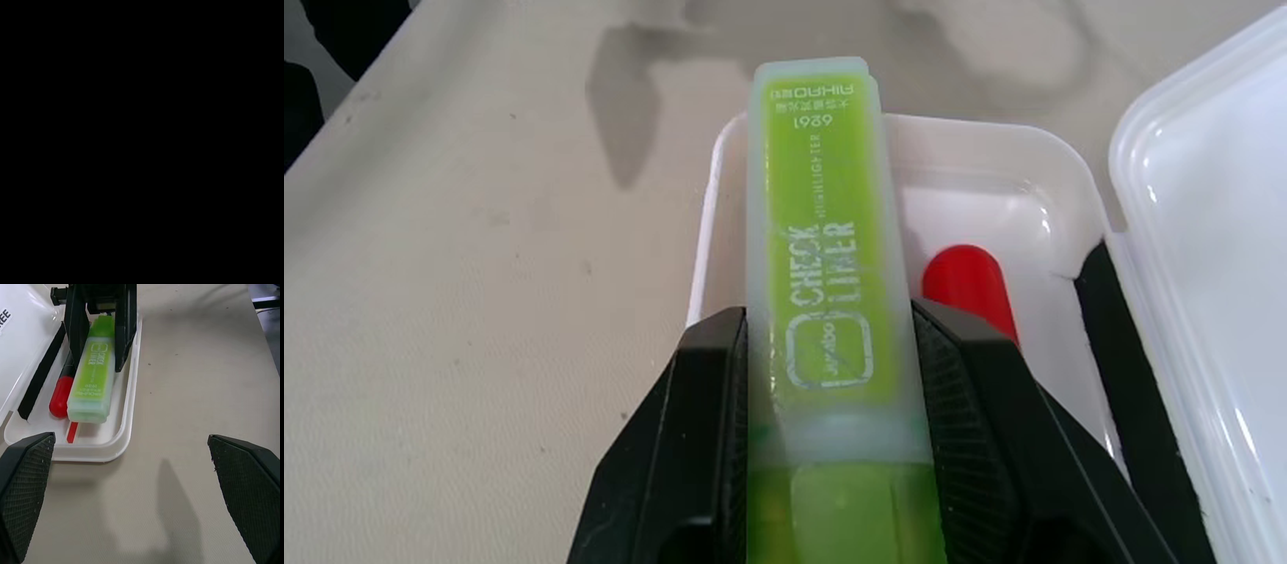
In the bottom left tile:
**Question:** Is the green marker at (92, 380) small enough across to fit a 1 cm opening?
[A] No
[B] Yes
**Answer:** [A] No

